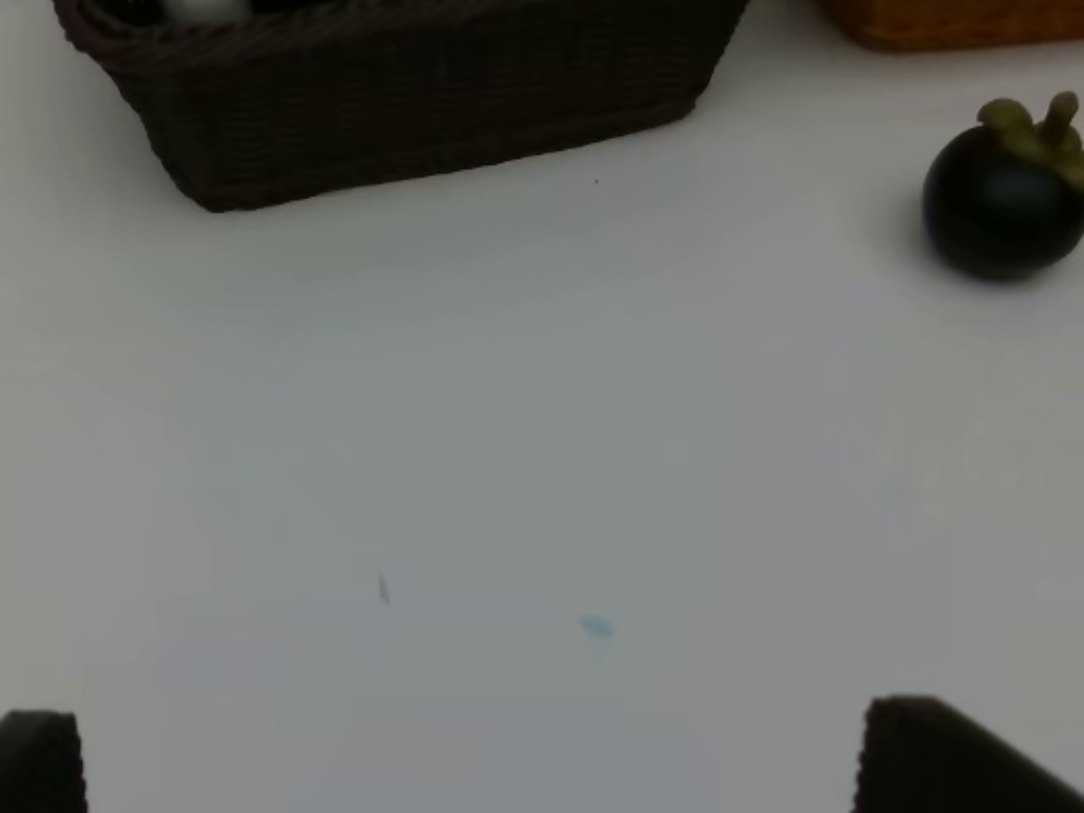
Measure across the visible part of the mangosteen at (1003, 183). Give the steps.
Physical size ≈ 6.9 cm
Edges: (1003, 98), (1003, 280)
Size in the image = 280 − 98 = 182 px
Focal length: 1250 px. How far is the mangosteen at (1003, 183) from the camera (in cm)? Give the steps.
Distance from the camera = focal length × physical size / size in the image = 1250 × 6.9 / 182 = 47.4 cm
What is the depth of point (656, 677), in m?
0.399
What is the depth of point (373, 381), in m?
0.470
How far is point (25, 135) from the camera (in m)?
0.547
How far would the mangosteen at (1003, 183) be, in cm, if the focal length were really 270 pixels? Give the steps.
Distance from the camera = focal length × physical size / size in the image = 270 × 6.9 / 182 = 10.2 cm
